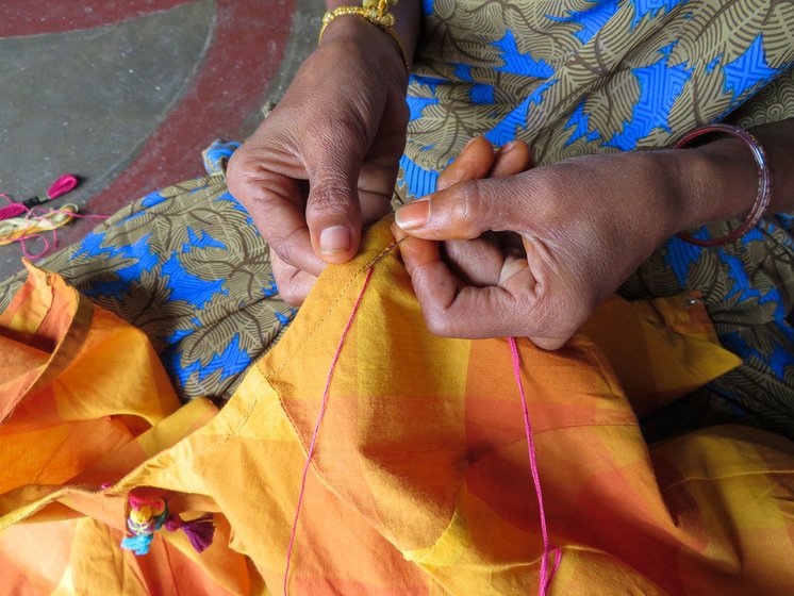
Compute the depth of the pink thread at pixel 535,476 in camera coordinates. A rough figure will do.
approx. 33 cm
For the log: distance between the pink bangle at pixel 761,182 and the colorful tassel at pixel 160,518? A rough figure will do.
approx. 35 cm
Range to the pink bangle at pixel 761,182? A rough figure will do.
approx. 36 cm
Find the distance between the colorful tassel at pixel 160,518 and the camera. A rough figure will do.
approx. 37 cm
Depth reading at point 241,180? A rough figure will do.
approx. 36 cm
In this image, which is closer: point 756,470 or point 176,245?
point 756,470
